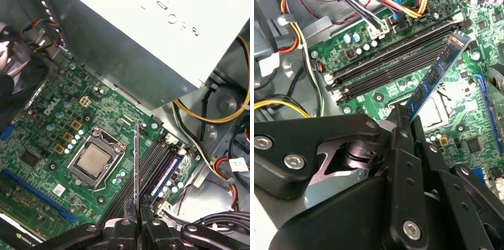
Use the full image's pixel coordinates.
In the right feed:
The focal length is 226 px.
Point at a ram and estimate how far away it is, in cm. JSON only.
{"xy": [437, 71], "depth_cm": 15.0}
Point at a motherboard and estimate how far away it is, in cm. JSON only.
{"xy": [473, 142], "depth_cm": 28.1}
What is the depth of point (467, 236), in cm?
7.2
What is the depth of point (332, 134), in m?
0.095
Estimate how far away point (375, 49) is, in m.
0.234
